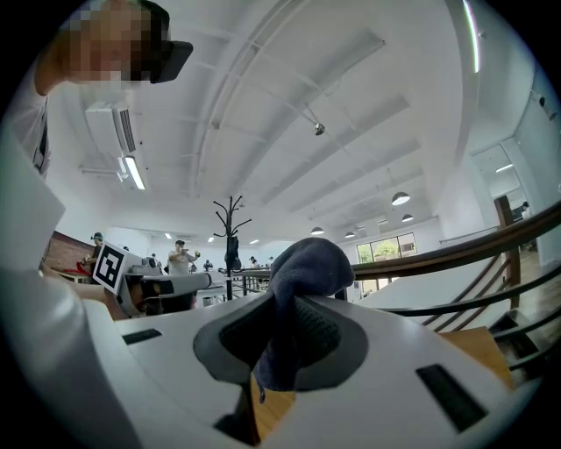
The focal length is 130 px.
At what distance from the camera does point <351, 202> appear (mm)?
It's 5986 mm away.

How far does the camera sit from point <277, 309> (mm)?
It's about 97 mm away.

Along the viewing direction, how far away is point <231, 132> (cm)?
291.9 cm from the camera.

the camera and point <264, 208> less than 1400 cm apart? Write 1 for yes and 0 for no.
1

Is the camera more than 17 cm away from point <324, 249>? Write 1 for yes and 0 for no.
0

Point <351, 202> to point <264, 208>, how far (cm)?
Straight line: 438.6 cm.

